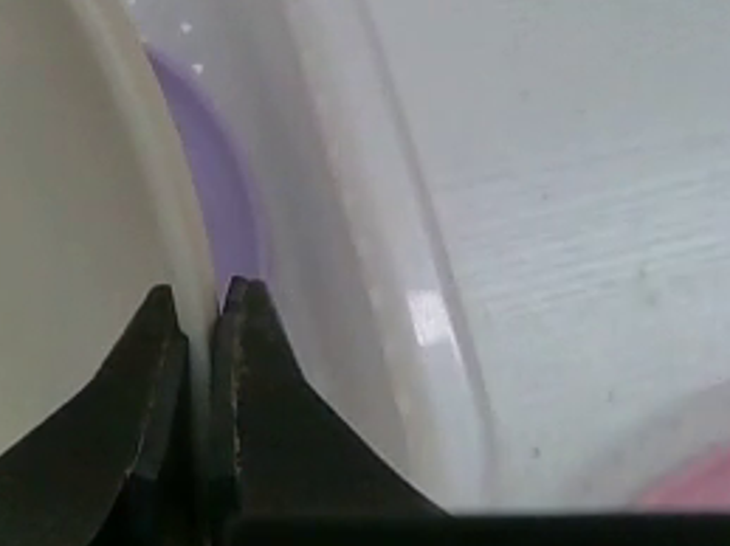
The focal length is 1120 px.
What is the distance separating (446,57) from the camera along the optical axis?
405 mm

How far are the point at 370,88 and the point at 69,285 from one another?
11.8 cm

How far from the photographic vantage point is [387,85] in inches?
10.00

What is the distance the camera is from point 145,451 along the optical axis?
0.290ft

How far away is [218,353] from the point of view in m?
0.116

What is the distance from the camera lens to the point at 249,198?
37.6 centimetres

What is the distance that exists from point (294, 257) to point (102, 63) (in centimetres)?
22.9

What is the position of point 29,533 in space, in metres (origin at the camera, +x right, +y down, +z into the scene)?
(-0.021, 0.016, 0.070)

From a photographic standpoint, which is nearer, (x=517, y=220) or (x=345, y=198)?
(x=345, y=198)

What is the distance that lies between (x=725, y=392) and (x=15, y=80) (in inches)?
11.44

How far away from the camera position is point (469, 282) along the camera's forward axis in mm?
392

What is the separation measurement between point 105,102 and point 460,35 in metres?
0.279

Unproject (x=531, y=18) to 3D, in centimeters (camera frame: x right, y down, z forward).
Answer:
(6.0, -9.3, 40.4)

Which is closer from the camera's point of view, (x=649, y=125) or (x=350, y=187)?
(x=350, y=187)

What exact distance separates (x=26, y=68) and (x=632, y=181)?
281mm

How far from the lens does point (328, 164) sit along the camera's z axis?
25.4 cm

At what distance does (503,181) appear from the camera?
396 mm

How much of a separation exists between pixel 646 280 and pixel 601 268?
0.015 m

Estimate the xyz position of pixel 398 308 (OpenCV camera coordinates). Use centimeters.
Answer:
(0.7, 0.7, 24.6)

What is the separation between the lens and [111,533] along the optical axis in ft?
0.232
